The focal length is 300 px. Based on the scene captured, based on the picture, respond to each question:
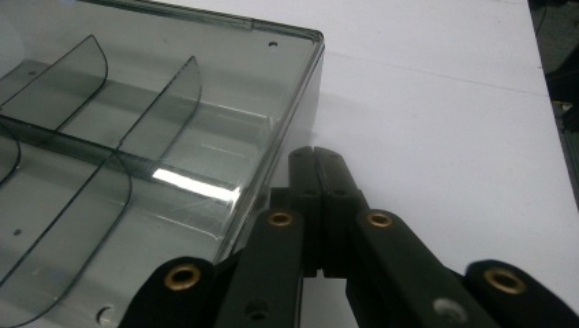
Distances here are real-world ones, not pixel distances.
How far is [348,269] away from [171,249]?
73 mm

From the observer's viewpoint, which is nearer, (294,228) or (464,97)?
(294,228)

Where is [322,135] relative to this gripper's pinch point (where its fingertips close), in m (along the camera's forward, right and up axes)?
(0.036, 0.008, 0.020)

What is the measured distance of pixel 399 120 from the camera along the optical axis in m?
0.155

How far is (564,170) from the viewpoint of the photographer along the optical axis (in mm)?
138

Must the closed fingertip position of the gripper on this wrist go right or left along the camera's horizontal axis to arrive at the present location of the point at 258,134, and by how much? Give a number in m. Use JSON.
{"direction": "left", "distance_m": 0.024}

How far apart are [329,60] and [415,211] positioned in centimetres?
10.7

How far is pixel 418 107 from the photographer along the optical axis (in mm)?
161

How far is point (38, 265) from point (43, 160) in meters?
0.053

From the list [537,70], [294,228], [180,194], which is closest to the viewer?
[294,228]

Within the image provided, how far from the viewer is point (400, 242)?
0.203 ft

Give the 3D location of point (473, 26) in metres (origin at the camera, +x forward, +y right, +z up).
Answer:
(0.210, 0.132, 0.098)

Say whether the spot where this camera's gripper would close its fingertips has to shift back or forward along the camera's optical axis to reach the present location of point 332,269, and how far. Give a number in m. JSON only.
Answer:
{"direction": "back", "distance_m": 0.035}

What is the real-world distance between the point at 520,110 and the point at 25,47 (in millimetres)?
298

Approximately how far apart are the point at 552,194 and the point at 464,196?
40 mm

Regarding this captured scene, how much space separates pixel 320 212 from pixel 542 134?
14.6 cm

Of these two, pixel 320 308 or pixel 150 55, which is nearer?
pixel 320 308

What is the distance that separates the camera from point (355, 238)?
0.069 m

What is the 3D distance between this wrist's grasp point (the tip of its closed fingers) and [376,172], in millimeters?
39

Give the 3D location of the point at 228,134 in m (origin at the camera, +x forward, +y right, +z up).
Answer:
(0.146, -0.030, 0.014)

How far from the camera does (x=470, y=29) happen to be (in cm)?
20.8

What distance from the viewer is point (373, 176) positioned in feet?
0.442

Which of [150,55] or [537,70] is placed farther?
[537,70]

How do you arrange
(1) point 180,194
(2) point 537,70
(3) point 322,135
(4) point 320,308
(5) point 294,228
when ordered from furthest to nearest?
(2) point 537,70 > (3) point 322,135 > (1) point 180,194 > (4) point 320,308 > (5) point 294,228

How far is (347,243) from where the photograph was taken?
0.074 metres

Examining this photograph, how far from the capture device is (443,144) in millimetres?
146

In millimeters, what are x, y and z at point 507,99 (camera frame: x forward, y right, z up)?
(167, 124, 37)
